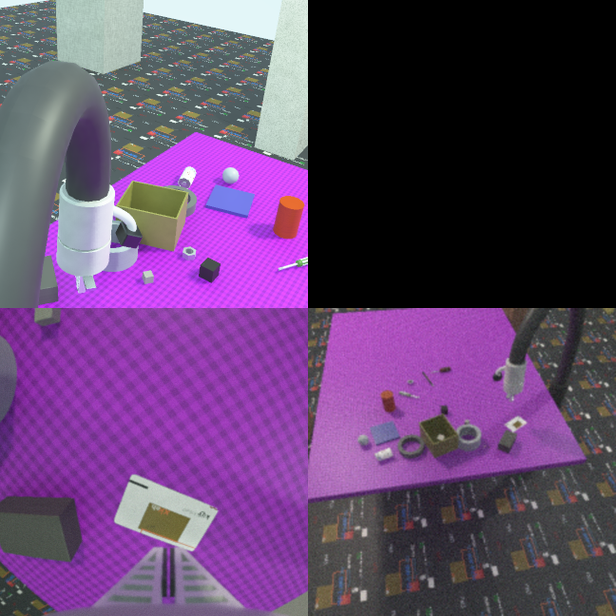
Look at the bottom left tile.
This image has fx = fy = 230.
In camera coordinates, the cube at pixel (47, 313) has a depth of fifteen centimetres.
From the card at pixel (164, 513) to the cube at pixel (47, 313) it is twenty-one centimetres.
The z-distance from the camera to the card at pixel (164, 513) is twenty-one centimetres.
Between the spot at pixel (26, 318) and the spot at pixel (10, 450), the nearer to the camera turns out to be the spot at pixel (26, 318).
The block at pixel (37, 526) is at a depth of eighteen centimetres.
